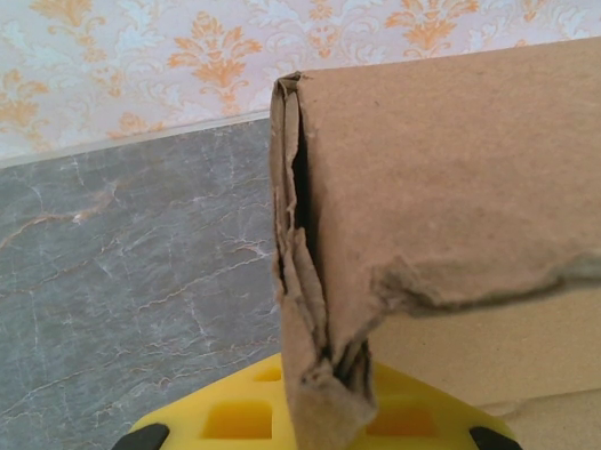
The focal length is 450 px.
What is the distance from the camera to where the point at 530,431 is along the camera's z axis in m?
0.180

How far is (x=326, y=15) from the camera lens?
0.275 m

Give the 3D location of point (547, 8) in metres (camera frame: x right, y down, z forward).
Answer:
(0.167, -0.146, 0.291)

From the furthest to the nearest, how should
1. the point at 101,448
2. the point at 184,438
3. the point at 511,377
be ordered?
the point at 101,448 → the point at 511,377 → the point at 184,438

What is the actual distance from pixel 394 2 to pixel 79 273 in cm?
24.7

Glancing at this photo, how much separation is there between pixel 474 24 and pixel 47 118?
0.298 meters

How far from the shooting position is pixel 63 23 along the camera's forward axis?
0.845 feet

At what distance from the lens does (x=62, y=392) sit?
0.217m

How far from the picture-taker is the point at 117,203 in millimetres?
276

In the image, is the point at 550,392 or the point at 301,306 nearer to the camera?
the point at 301,306

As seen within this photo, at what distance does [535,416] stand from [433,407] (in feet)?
0.475

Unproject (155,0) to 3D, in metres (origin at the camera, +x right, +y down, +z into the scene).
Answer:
(-0.083, -0.129, 0.254)

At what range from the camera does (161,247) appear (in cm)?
25.5

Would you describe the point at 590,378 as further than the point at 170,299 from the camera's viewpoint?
No

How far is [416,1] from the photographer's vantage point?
0.905ft

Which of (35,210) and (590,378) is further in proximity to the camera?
(35,210)

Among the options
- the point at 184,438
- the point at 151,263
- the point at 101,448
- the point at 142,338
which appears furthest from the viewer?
the point at 151,263

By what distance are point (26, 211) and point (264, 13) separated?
191mm

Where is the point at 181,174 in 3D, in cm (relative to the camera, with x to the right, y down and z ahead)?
(-7.5, -3.2, 28.3)

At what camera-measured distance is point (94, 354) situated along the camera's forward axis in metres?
0.225

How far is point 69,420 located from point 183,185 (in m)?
0.137

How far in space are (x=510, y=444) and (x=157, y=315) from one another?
20.2 cm

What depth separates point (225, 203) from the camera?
0.266 m
